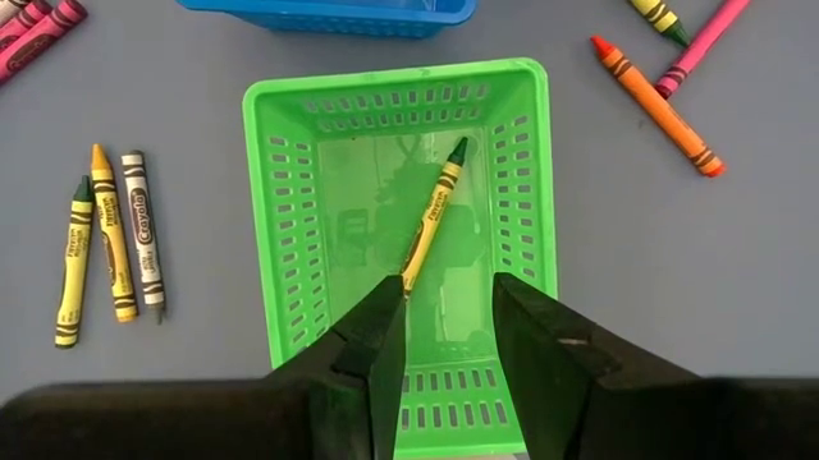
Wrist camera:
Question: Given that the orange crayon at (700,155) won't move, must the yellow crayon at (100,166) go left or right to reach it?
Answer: right

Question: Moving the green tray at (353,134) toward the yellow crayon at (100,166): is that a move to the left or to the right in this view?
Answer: left

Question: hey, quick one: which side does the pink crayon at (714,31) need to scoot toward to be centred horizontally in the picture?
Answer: left

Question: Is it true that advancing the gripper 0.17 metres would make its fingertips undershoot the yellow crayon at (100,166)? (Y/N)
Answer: N

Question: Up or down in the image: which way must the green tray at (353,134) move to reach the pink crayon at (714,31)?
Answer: up

